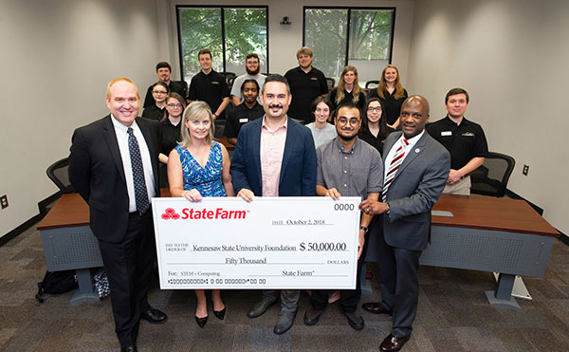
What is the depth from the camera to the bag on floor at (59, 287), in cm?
253.9
